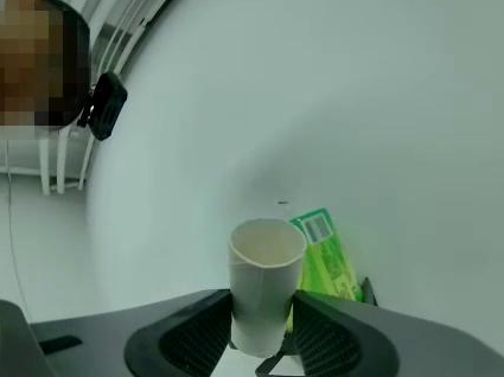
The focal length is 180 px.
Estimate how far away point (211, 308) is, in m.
0.085
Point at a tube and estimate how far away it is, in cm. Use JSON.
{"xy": [265, 272], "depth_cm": 9.0}
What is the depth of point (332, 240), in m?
0.157
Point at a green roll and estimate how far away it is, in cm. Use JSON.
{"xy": [327, 256], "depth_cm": 14.8}
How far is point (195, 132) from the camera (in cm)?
36.4
